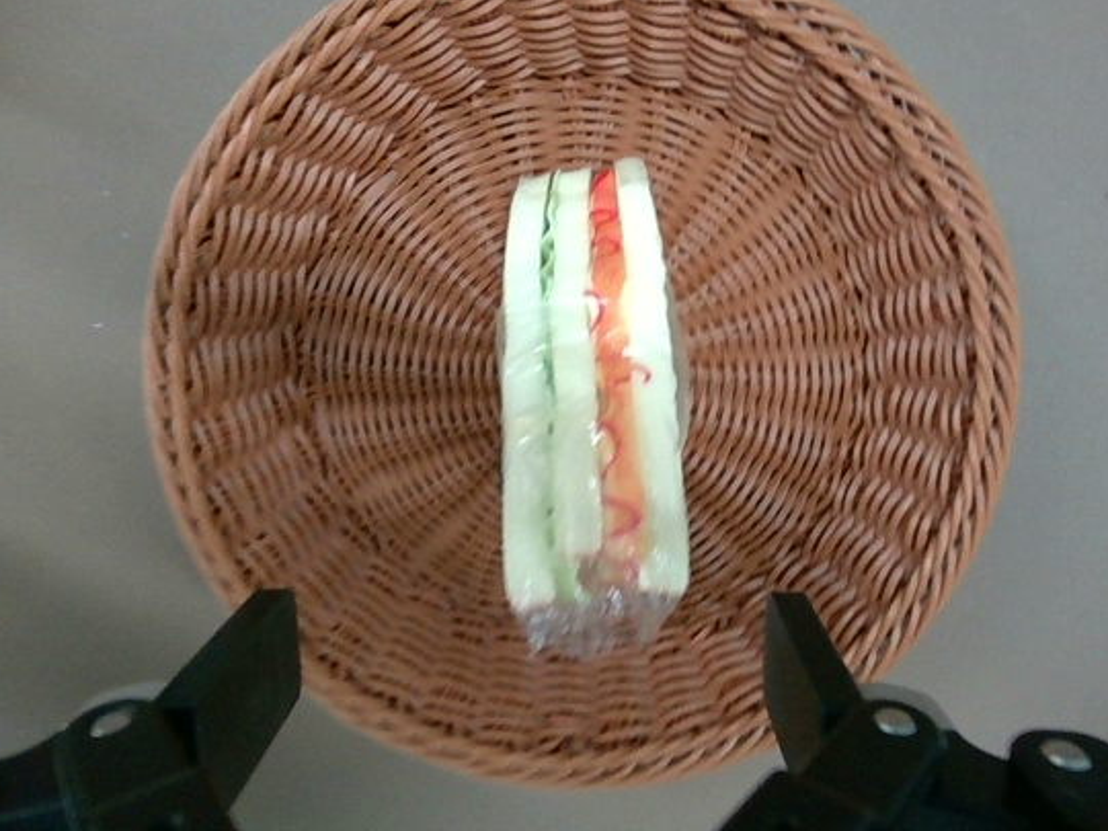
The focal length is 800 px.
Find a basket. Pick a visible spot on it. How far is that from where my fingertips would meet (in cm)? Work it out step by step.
Where the fingertips would meet: pixel (537, 604), depth ≈ 16.3 cm
Basket: pixel (325, 380), depth ≈ 31.2 cm
Forward = object depth - fingertip depth = 31.2 - 16.3 = 14.9 cm
Right of the fingertips ≈ -9.4 cm
Down from the fingertips ≈ -4.0 cm
Distance = √(forward² + right² + down²) = √(14.9² + (-9.4)² + (-4.0)²) = 18.1 cm
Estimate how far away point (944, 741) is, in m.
0.10
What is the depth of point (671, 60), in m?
0.28
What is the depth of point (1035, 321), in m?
0.32
